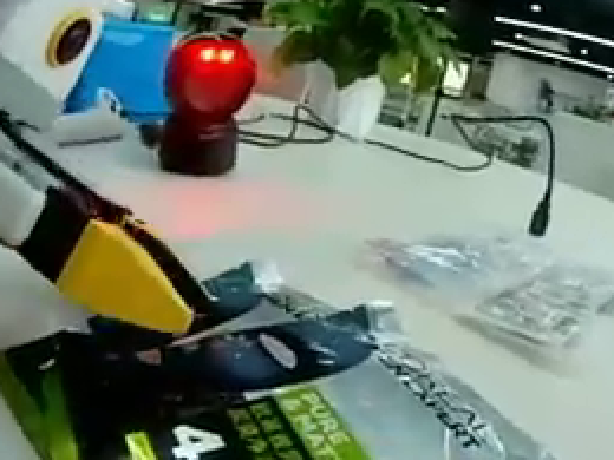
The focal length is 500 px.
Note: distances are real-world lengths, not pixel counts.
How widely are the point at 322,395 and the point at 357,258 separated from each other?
16.9cm

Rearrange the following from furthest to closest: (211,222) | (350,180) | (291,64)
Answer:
(291,64)
(350,180)
(211,222)

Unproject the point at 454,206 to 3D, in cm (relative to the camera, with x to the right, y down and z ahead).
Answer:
(15.8, -2.7, 52.2)

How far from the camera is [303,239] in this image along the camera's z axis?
35.6cm

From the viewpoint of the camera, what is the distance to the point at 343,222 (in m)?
0.403

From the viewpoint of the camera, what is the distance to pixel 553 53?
4.791 meters

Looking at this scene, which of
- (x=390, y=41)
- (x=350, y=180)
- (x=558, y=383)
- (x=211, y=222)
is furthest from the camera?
(x=390, y=41)

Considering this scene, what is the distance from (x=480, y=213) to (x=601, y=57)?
5.288 m

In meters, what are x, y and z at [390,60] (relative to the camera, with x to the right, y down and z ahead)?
(0.133, -0.297, 0.827)

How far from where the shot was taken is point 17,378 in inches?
6.27

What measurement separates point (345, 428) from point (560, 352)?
0.483 ft

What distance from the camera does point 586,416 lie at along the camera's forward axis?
7.38 inches

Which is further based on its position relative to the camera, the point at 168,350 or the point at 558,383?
the point at 558,383

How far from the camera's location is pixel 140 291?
0.167 m

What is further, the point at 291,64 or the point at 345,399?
the point at 291,64

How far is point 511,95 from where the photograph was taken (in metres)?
5.013

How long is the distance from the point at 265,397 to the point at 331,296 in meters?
0.112

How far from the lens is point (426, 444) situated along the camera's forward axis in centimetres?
16.2

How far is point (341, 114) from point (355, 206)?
20.57 inches

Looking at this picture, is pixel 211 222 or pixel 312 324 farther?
pixel 211 222

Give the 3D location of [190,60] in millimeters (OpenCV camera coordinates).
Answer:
(-117, -161, 450)

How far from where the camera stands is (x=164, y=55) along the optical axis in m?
0.701

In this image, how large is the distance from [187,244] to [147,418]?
17.9cm
